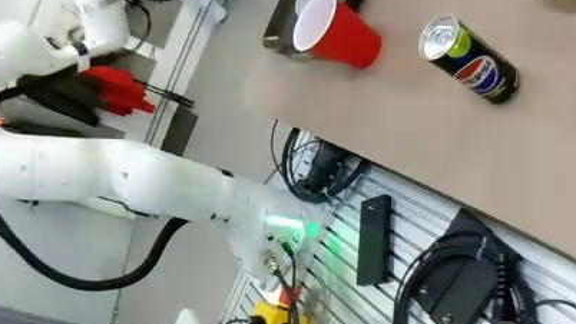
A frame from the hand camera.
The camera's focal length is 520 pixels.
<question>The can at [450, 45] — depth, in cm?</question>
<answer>46.6 cm.</answer>
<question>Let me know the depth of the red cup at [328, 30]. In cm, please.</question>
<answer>72.1 cm.</answer>
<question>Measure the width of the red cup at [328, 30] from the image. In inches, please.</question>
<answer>3.4 in.</answer>
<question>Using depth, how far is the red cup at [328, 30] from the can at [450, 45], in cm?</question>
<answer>29.2 cm.</answer>
